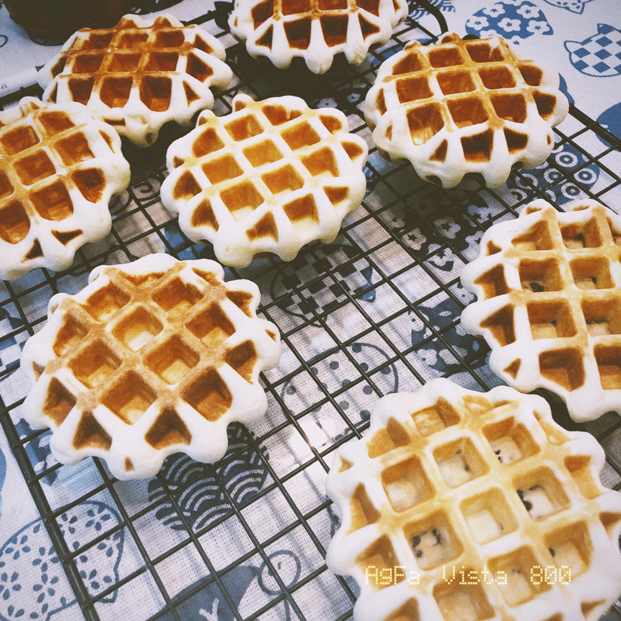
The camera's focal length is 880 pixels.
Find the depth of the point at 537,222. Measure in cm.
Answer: 37.9 cm
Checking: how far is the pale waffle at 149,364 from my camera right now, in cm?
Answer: 34.4 cm
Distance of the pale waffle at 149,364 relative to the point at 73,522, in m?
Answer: 0.071 m
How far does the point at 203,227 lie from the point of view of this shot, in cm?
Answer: 38.5 cm
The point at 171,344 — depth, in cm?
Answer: 34.8 cm
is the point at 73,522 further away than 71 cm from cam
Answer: Nope
